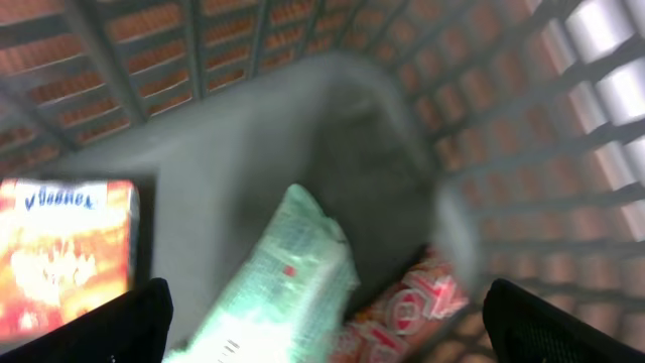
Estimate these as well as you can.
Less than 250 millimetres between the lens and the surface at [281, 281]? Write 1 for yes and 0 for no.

1

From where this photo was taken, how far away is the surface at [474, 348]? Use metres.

~0.222 metres

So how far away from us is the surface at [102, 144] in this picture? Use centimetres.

~18.4 centimetres

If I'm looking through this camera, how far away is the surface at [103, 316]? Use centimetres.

~7.4 centimetres

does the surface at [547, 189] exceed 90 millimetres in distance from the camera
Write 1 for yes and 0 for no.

1

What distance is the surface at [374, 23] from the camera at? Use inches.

~8.8 inches

